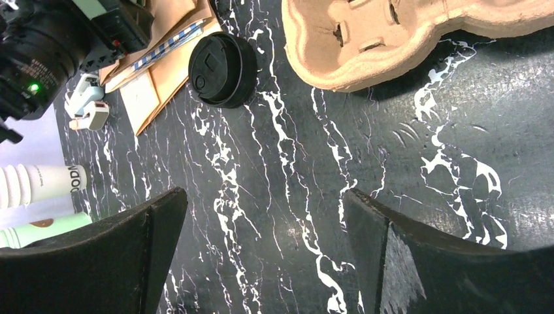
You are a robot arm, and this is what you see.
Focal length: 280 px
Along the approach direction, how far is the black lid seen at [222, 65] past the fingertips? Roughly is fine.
Looking down the gripper's axis, the fingertips are behind the black lid seen at [222, 65] by 20 cm.
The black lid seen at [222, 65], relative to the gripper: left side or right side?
The lateral correction needed for the black lid seen at [222, 65] is to the left.
